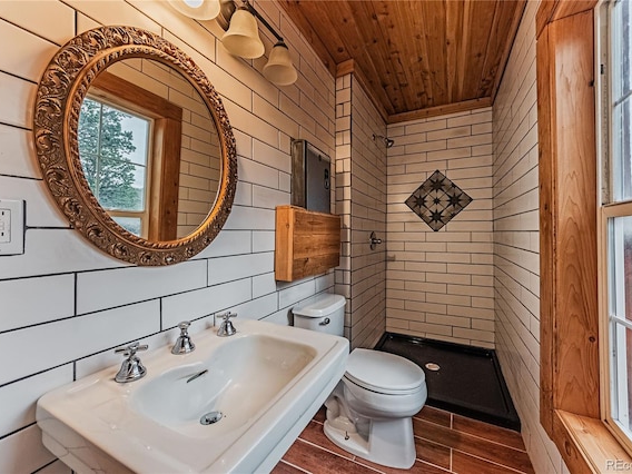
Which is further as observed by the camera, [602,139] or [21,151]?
[602,139]

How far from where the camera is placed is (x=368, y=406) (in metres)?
1.35

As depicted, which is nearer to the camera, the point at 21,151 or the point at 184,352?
the point at 21,151

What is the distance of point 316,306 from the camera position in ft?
5.12

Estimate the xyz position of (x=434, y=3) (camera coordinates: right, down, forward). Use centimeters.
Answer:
(65, -128, 145)

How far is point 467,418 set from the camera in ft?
5.44

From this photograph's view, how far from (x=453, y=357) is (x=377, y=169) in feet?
6.14

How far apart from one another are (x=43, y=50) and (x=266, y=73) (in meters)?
0.87

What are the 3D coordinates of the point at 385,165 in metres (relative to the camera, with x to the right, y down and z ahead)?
(0.76, -0.78, 2.88)

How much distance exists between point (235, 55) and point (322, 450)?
201 centimetres

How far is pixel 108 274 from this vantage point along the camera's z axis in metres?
0.73

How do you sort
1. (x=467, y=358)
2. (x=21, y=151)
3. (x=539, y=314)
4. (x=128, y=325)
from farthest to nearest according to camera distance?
(x=467, y=358)
(x=539, y=314)
(x=128, y=325)
(x=21, y=151)

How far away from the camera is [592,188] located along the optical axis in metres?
0.95

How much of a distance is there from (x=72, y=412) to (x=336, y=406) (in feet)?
4.56

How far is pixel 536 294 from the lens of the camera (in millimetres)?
1190

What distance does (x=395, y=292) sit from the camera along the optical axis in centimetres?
281

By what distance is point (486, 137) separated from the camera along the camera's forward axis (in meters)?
2.45

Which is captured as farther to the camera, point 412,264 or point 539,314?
point 412,264

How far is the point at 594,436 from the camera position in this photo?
2.82ft

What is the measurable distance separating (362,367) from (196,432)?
40.0 inches

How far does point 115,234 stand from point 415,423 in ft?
6.12

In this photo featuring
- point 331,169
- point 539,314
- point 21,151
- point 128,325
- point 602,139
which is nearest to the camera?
point 21,151

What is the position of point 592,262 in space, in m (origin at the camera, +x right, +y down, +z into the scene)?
(0.99, 0.09, 0.94)
